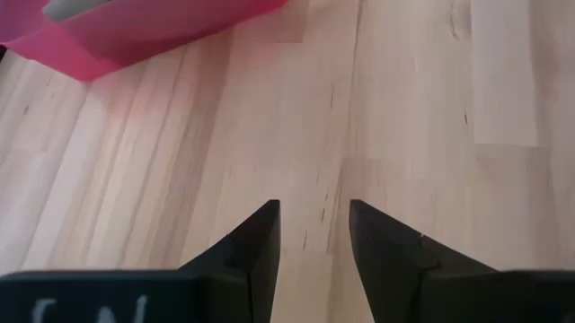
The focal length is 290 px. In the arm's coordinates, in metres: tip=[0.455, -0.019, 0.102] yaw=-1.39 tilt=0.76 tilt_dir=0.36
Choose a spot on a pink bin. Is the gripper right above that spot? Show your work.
Pink bin: at (88, 45)
Going straight down, the gripper lands at: (330, 248)
Gap right in the picture: about -0.199 m
Gap up in the picture: about 0.170 m
Picture right, in the arm's axes = (cos(yaw), sin(yaw)) = (cos(-1.39), sin(-1.39)) = (0.180, -0.984)
Picture up, in the arm's axes = (-sin(yaw), cos(yaw)) = (0.984, 0.180)
Move = gap right * picture right + gap up * picture up = -0.199 * (0.180, -0.984) + 0.170 * (0.984, 0.180) = (0.131, 0.226) m
Target = tip + move = (0.455, -0.019) + (0.131, 0.226) = (0.586, 0.207) m
Distance to move = sqrt(0.131^2 + 0.226^2) = 0.261 m
Lined up (within 0.02 m)? 0.261 >= 0.02, so no
